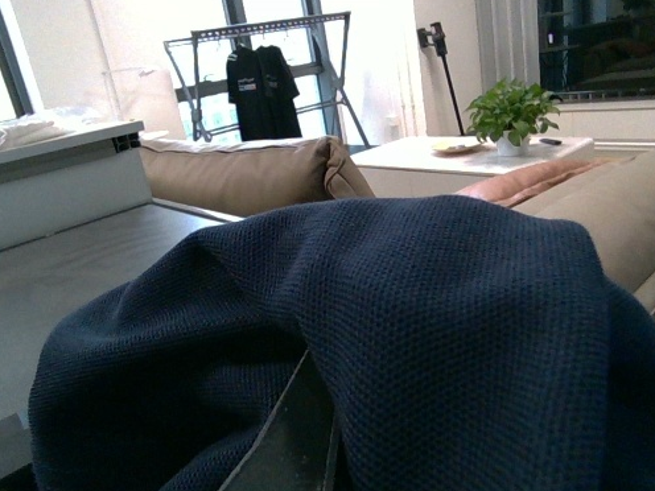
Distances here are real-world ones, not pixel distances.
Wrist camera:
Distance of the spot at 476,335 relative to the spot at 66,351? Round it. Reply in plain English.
distance from the spot at 66,351 to the spot at 476,335 is roughly 0.08 meters

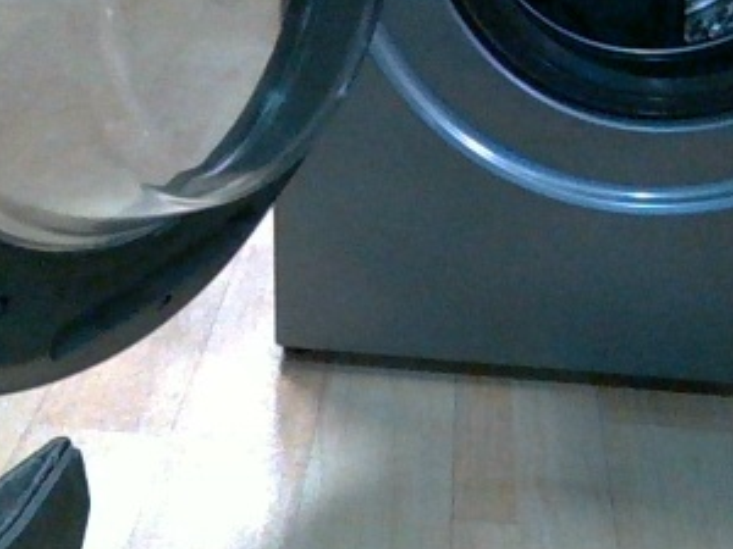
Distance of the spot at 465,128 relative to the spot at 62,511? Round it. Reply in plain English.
distance from the spot at 62,511 to the spot at 465,128 is roughly 0.75 meters

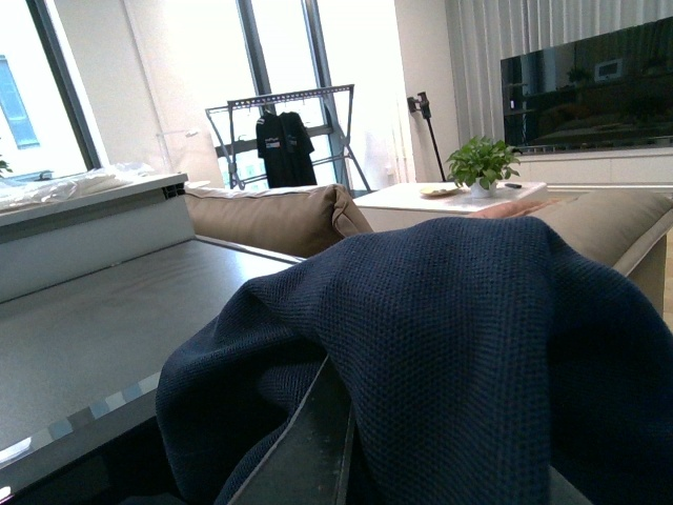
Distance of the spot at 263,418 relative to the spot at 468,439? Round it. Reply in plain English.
distance from the spot at 468,439 to the spot at 263,418 is roughly 0.06 meters

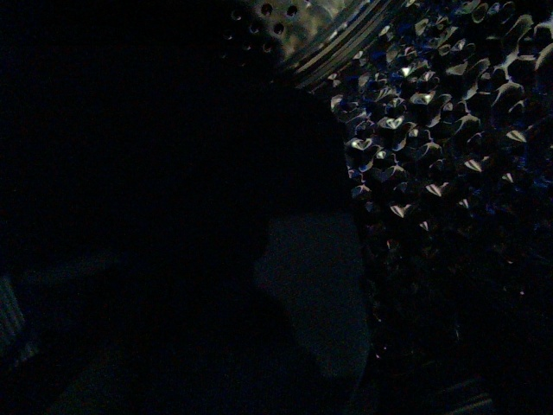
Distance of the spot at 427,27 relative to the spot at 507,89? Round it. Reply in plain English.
distance from the spot at 507,89 to the spot at 427,27 is roughly 0.09 meters

